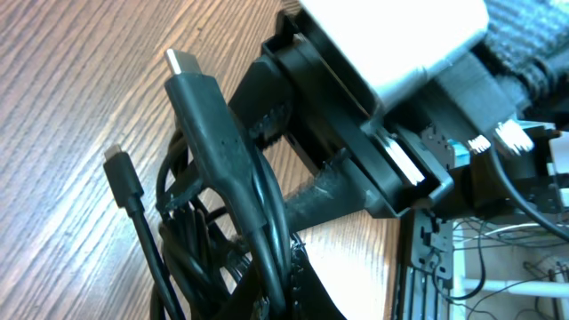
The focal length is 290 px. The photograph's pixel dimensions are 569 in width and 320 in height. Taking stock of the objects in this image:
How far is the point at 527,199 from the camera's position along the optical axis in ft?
0.864

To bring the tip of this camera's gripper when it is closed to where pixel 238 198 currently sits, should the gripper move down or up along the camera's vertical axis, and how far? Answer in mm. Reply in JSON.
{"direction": "up", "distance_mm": 24}

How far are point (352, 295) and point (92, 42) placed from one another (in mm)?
391

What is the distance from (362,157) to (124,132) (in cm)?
25.4

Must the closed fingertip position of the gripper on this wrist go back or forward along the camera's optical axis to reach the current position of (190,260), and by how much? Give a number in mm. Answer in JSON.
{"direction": "forward", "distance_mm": 24}

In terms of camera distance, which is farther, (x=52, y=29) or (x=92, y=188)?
(x=52, y=29)

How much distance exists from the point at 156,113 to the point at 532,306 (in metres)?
2.072

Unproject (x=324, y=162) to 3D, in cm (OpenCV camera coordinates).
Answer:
(1.9, 0.1, 14.4)

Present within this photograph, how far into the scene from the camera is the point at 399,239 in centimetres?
38.2

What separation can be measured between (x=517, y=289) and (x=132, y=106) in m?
1.771

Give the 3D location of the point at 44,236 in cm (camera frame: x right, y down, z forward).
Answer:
(-19.5, 6.1, 23.2)

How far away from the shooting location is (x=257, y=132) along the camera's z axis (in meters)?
0.126

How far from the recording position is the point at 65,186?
9.74 inches

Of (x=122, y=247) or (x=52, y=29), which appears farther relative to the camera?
(x=52, y=29)

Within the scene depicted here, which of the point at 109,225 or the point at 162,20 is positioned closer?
the point at 109,225

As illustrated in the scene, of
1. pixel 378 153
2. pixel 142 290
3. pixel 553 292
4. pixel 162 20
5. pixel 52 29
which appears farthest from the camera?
pixel 553 292

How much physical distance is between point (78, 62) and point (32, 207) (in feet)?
0.469

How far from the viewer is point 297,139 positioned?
153 mm

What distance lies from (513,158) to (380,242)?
17.2 cm

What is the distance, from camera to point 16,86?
0.834ft

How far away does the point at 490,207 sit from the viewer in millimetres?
292

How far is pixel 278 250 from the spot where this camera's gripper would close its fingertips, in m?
0.020

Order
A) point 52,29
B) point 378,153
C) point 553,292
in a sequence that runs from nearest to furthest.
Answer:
point 378,153 → point 52,29 → point 553,292

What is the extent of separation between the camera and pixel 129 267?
250 millimetres

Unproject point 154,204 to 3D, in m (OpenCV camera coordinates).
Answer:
(-0.124, 0.042, 0.272)

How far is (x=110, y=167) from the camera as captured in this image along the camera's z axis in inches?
5.09

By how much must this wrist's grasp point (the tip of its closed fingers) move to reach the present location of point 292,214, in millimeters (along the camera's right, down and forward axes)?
(4, -13, 16)
